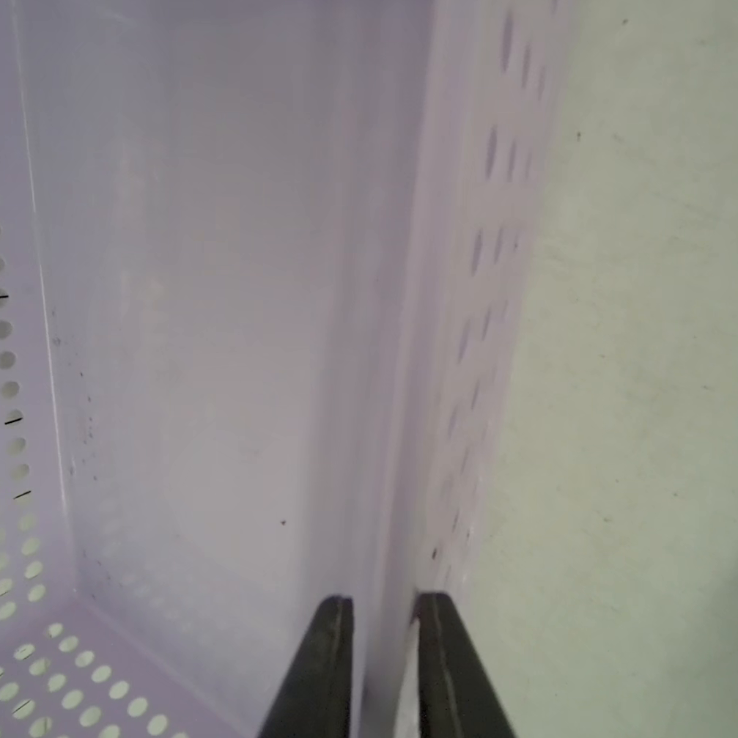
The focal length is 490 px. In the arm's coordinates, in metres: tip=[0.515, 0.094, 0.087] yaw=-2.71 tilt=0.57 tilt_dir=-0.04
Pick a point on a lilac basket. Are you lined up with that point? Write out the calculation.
Lilac basket: pixel (157, 144)
Where the gripper would land: (388, 621)
Offset right in the image ≈ -0.132 m
Offset up in the image ≈ 0.097 m
Image right, in the arm's axes = (cos(yaw), sin(yaw)) = (cos(-2.71), sin(-2.71)) = (-0.908, -0.418)
Image up, in the arm's axes = (-sin(yaw), cos(yaw)) = (0.418, -0.908)
Move = offset right × image right + offset up × image up = -0.132 × (-0.908, -0.418) + 0.097 × (0.418, -0.908) = (0.160, -0.033) m
New position = tip + move = (0.515, 0.094) + (0.160, -0.033) = (0.675, 0.061) m
Length of the move = √(0.160² + (-0.033)²) = 0.163 m
Lined up (within 0.02 m)? 0.163 ≥ 0.02, so no
